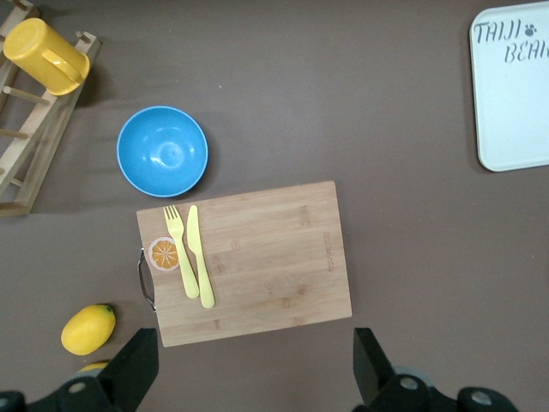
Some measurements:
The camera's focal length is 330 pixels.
> Still short of the rectangular wooden cutting board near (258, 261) after the jaws advance 90 centimeters straight ahead?
nope
